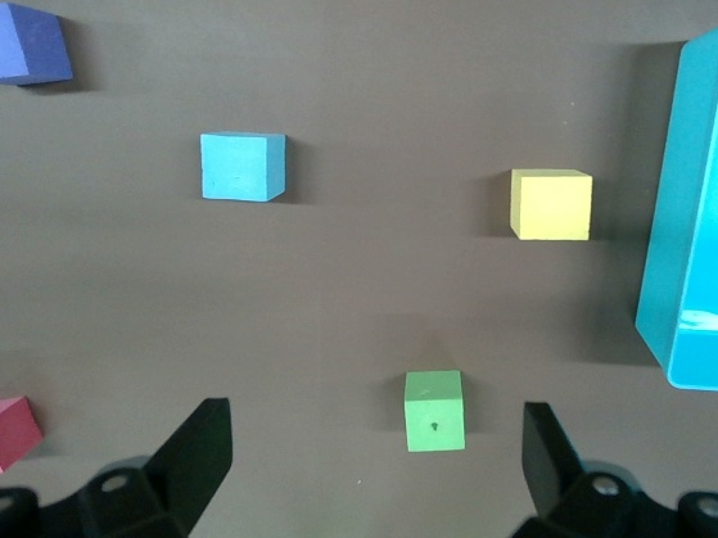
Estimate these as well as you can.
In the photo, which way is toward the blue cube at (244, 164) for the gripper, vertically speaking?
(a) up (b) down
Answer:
a
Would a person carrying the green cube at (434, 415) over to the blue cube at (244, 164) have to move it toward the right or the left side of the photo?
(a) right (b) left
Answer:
b
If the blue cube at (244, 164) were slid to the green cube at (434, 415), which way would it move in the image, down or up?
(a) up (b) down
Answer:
b
